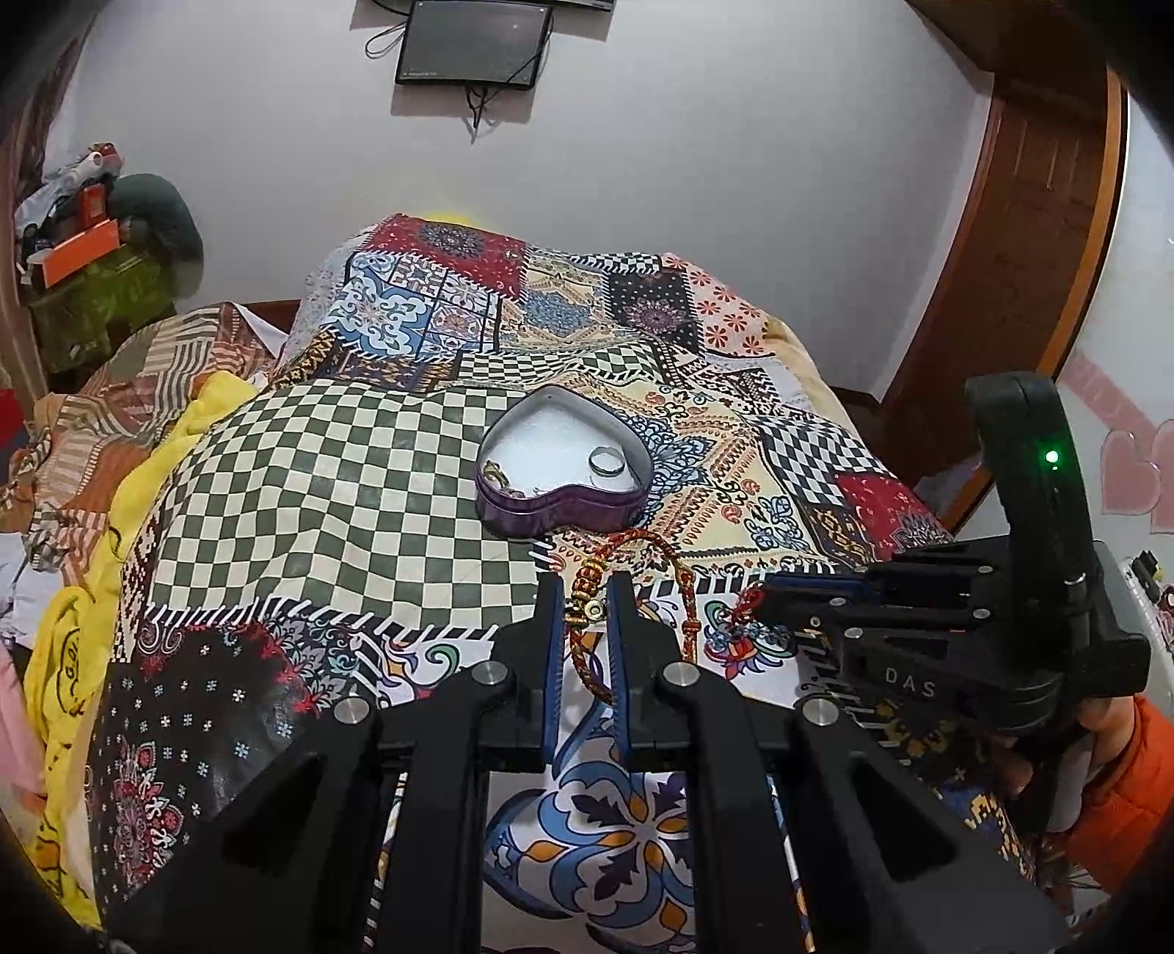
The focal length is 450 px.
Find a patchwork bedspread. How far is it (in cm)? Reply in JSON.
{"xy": [315, 558], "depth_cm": 18.8}
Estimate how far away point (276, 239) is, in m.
1.05
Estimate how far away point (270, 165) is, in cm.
88.0
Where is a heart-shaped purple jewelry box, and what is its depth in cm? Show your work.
Location: (544, 442)
Edge pixels: (476, 467), (649, 453)
Size in the image = √((649 - 476)² + (467 - 453)²) = 174 px
True size ≈ 10.2 cm
Distance = focal length · true size / size in the image = 450 · 10.2 / 174 = 26.4 cm
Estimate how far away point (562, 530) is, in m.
0.26
